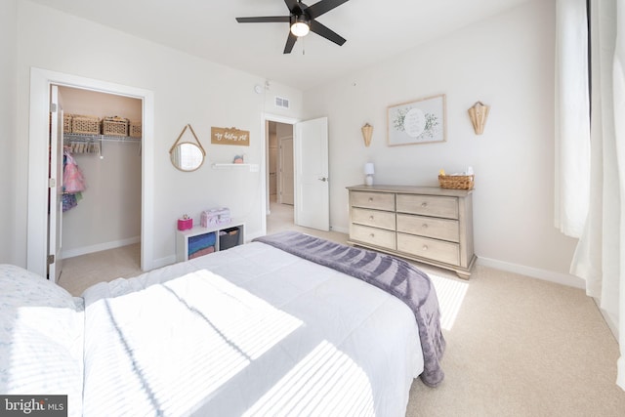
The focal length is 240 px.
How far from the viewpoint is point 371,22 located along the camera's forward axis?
260cm

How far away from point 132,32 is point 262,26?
4.90 feet

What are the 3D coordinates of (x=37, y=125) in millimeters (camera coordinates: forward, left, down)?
(2230, 2582, -780)

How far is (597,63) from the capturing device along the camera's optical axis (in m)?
1.01

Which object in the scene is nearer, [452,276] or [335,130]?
[452,276]

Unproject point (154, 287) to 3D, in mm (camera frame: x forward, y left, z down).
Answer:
(1209, 803, 403)

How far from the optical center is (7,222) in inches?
79.2

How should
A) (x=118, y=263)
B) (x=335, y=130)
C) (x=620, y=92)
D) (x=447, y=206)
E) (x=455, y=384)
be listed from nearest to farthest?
(x=620, y=92) → (x=455, y=384) → (x=447, y=206) → (x=118, y=263) → (x=335, y=130)

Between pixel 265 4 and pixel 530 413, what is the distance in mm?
3512

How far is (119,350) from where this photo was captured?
79 cm

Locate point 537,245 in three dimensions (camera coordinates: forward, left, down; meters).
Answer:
(2.47, -2.34, 0.39)

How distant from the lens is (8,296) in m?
0.79

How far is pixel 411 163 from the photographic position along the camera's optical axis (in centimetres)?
330

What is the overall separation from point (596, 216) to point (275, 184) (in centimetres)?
763

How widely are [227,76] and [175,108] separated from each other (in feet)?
3.14

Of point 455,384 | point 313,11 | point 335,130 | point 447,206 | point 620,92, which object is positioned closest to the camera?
point 620,92

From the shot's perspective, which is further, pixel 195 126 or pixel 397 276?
pixel 195 126

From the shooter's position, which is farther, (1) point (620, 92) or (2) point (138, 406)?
(1) point (620, 92)

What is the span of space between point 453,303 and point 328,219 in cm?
259

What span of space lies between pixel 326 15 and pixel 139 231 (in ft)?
13.6

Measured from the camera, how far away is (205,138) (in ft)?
11.0

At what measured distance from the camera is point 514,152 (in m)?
2.54

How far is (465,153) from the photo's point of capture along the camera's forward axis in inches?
112
